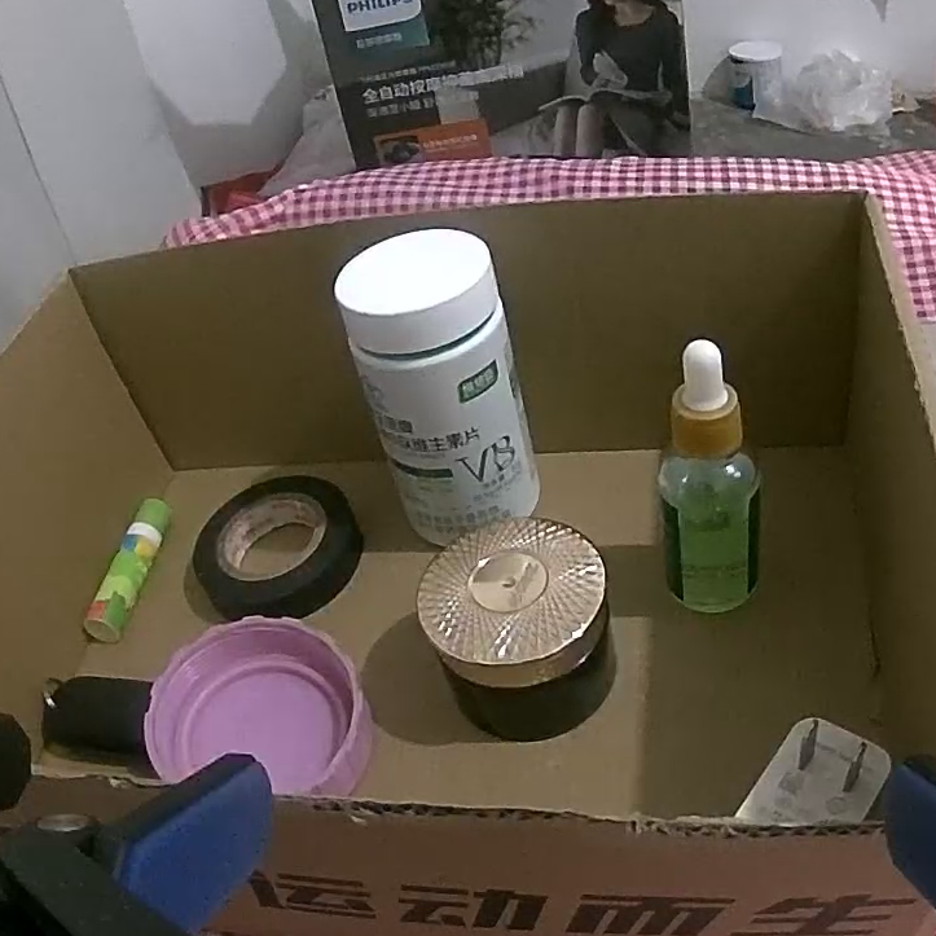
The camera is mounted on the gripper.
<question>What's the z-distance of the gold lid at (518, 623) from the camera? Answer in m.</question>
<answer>About 0.290m</answer>
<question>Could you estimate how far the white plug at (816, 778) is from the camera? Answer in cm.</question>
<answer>About 23.1cm</answer>
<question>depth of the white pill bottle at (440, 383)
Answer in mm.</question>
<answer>About 310mm</answer>
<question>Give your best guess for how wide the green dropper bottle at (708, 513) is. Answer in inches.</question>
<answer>About 1.3in</answer>
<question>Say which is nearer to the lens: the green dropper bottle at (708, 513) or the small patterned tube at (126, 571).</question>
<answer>The green dropper bottle</answer>
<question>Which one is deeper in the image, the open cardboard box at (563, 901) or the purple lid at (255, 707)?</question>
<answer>The purple lid</answer>
